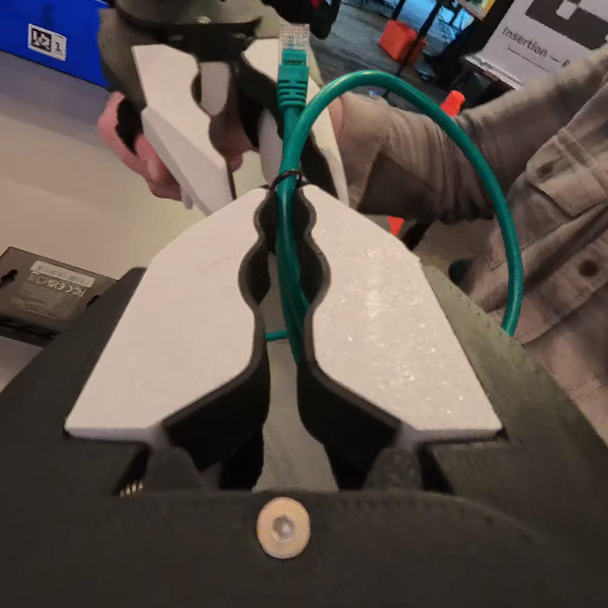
Find the distance between the switch at [32, 295] and the camera.
I'd estimate 276 millimetres.
Find the distance between the spot at [287, 479] and the camera.
I'd estimate 307 millimetres.
Find the distance between the spot at [285, 208] and the camera.
I'd estimate 131 millimetres.
Find the distance between the spot at [190, 448] and the camera.
I'd estimate 71 millimetres.
Find the distance between the spot at [29, 127] and the camera.
I'd estimate 395 millimetres.
Find the distance between the spot at [296, 577] and the camera.
I'd estimate 51 millimetres.
depth from camera for the spot at [263, 380]
Roughly 75 millimetres.
What distance is the spot at [528, 14] from the camera at?
It's 587 millimetres away.
